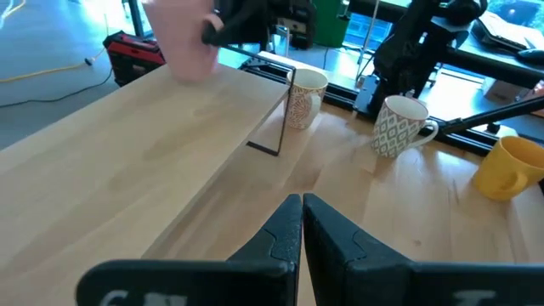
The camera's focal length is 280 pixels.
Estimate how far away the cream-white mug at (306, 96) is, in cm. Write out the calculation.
Real size ≈ 12.1 cm
Opposite edges: (299, 128), (313, 71)
Apparent size = √((313 - 299)² + (128 - 71)²) = 59 px
Depth = focal length · real size / apparent size = 280 · 12.1 / 59 = 57.4 cm
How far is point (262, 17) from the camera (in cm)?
34.0
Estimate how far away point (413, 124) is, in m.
0.500
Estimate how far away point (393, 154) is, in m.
0.564
